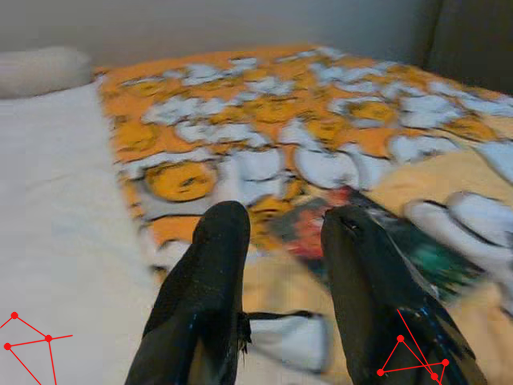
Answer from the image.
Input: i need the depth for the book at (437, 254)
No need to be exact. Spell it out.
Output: Fourteen inches
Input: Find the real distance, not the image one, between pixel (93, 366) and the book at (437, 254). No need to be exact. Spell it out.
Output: Fourteen inches
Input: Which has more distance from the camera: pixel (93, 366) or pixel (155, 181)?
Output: Pixel (155, 181)
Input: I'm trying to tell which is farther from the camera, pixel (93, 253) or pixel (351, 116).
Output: Pixel (351, 116)
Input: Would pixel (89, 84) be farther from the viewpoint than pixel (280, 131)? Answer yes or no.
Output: Yes
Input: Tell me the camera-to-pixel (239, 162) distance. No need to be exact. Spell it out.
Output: Twenty-one inches
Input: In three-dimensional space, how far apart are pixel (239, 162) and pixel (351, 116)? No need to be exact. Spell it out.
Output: Twelve inches
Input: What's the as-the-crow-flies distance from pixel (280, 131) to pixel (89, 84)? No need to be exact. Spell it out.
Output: Twenty-seven inches
